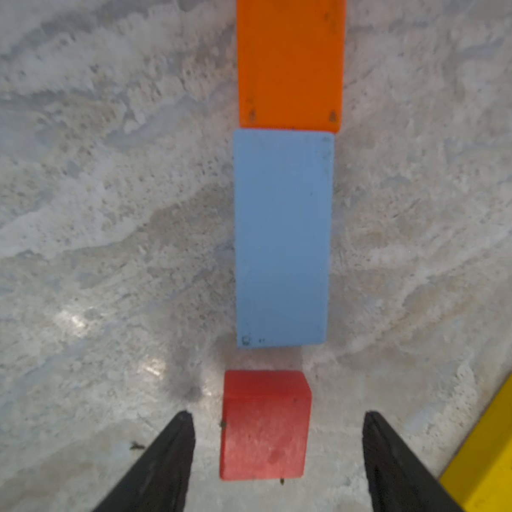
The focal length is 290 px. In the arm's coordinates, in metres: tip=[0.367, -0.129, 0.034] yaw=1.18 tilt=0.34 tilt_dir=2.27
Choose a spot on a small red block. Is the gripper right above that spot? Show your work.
Small red block: at (265, 443)
Going straight down, the gripper lands at: (280, 420)
Error right in the image ≈ -0.005 m
Error up in the image ≈ -0.008 m
Image right, in the arm's axes = (cos(yaw), sin(yaw)) = (cos(1.18), sin(1.18)) = (0.381, 0.925)
Image up, in the arm's axes = (-sin(yaw), cos(yaw)) = (-0.925, 0.381)
Move = error right · image right + error up · image up = -0.005 · (0.381, 0.925) + (-0.008) · (-0.925, 0.381) = (0.005, -0.008) m
New position = tip + move = (0.367, -0.129) + (0.005, -0.008) = (0.372, -0.137) m
Distance to move = √(0.005² + (-0.008)²) = 0.009 m
Lined up (within 0.02 m)? 0.009 < 0.02, so yes
